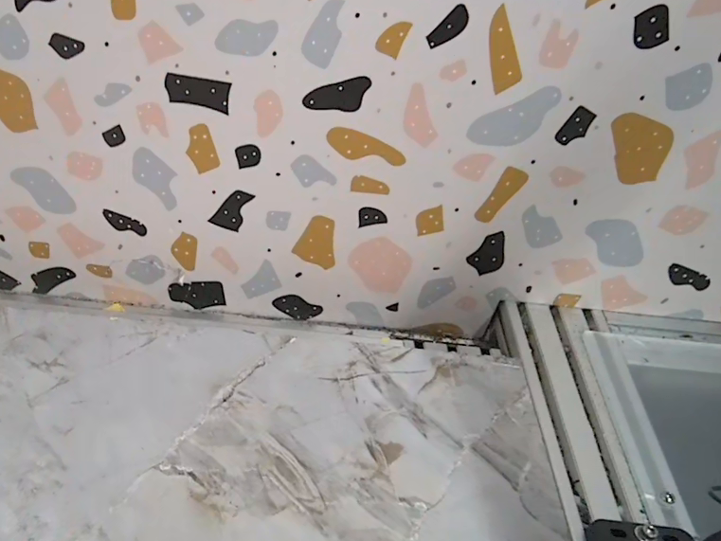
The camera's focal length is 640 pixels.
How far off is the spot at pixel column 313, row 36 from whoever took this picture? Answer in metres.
~0.501 m
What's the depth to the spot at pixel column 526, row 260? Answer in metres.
~0.635 m
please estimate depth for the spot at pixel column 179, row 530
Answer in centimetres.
~41.5 cm
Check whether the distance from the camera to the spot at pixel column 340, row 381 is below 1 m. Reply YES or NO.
YES
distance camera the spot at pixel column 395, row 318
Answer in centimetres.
~66.3 cm
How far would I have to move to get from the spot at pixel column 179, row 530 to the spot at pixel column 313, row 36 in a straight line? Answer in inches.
~13.7 in
